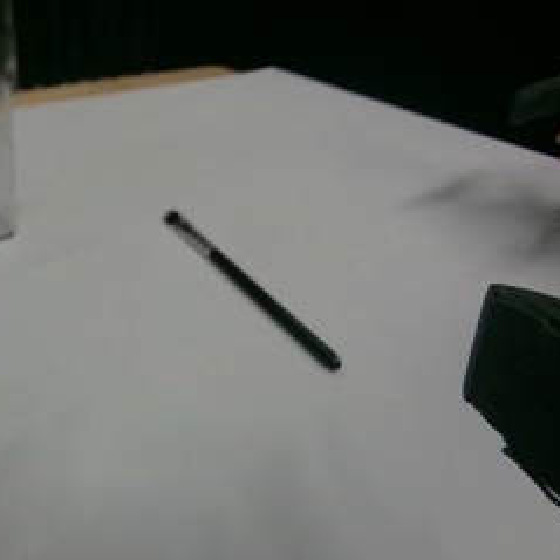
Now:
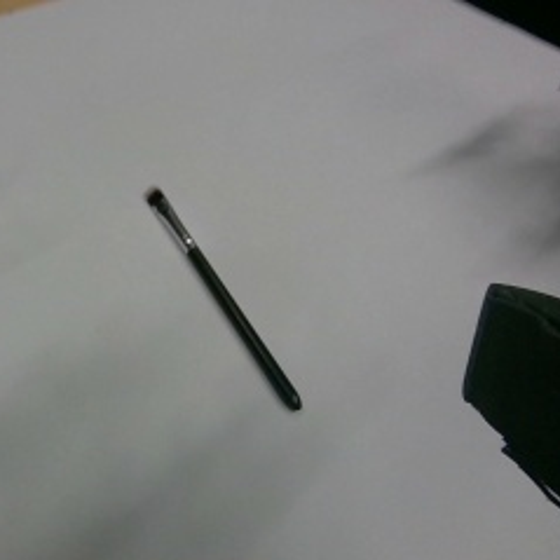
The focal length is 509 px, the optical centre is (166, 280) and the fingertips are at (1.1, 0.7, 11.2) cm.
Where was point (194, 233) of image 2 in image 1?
[212, 241]
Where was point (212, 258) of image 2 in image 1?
[231, 260]
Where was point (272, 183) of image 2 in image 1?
[277, 211]
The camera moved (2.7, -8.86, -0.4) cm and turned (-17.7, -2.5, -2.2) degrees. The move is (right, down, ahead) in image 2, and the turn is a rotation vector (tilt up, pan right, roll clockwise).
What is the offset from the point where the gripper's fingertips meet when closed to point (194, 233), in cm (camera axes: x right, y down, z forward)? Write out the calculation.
Same point in image 1: (212, 241)
Lens distortion: small
With the camera's turn undone = (212, 241) rotated by (17.7, 2.5, 2.2) degrees = (244, 75)
Disparity in y = 75 − 233 = -158 px
Pixels from centre = 75 − 280 = -205 px
Depth = (focal length × move down − pixels from centre × move ahead) / disparity = (509 × (-8.86) − (-205) × (-0.4)) / (-158) = (-4509.74 − 82) / (-158) = -4591.74 / (-158) = 29.1 cm
Right of the camera = (x − centre x) × depth / focal length = (194 − 166) × 29.1 / 509 = 1.6 cm
Down from the camera = (y − centre y) × depth / focal length = (233 − 280) × 29.1 / 509 = -2.7 cm
Offset = (right, down, depth) − fingertips = (1.6, -2.7, 29.1) − (1.1, 0.7, 11.2) = (0.5, -3.4, 17.9) cm
Would the fingertips close on that exact spot? no
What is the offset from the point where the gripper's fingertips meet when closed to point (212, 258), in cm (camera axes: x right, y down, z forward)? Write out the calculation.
Same point in image 1: (231, 260)
Lens distortion: small
With the camera's turn undone = (231, 260) rotated by (17.7, 2.5, 2.2) degrees = (263, 98)
Disparity in y = 98 − 258 = -160 px
Pixels from centre = 98 − 280 = -182 px
Depth = (focal length × move down − pixels from centre × move ahead) / disparity = (509 × (-8.86) − (-182) × (-0.4)) / (-160) = (-4509.74 − 72.8) / (-160) = -4582.54 / (-160) = 28.6 cm
Right of the camera = (x − centre x) × depth / focal length = (212 − 166) × 28.6 / 509 = 2.6 cm
Down from the camera = (y − centre y) × depth / focal length = (258 − 280) × 28.6 / 509 = -1.2 cm
Offset = (right, down, depth) − fingertips = (2.6, -1.2, 28.6) − (1.1, 0.7, 11.2) = (1.5, -1.9, 17.4) cm
Would the fingertips close on that exact spot? no
